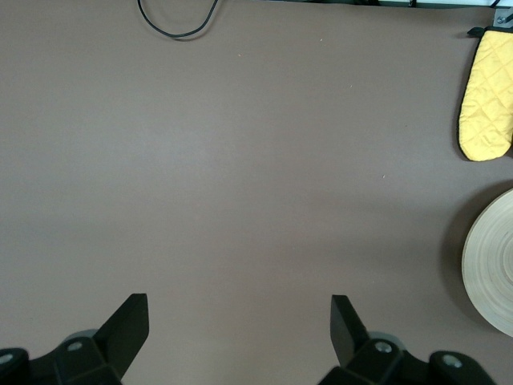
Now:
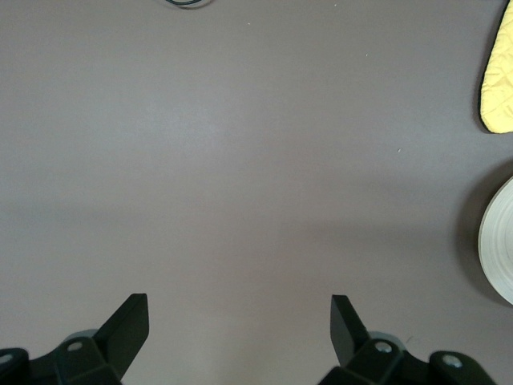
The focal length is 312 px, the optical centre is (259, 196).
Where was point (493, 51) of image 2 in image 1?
[468, 85]
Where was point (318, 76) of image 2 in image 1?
[305, 105]
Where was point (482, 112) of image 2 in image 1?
[460, 141]
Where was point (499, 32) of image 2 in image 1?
[473, 68]
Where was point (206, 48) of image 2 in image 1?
[198, 77]
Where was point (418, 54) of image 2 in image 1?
[399, 86]
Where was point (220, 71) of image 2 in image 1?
[212, 99]
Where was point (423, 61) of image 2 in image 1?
[404, 92]
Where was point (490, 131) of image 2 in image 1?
[469, 159]
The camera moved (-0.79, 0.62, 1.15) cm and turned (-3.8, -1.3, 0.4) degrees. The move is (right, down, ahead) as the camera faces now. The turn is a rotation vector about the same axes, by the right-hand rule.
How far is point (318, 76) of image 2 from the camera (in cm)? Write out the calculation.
In image 1: (305, 105)
Lens distortion: small
Without the rotation = (305, 105) rotated by (3.8, 1.3, -0.4) degrees = (313, 81)
Parallax in x = 313 - 318 = -5 px, too small to triangulate
Depth: about 56.4 cm
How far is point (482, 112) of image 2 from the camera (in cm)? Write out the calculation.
In image 1: (460, 141)
Lens distortion: small
Without the rotation = (460, 141) rotated by (3.8, 1.3, -0.4) degrees = (473, 117)
Parallax in x = 473 - 482 = -9 px, too small to triangulate
Depth: about 53.7 cm
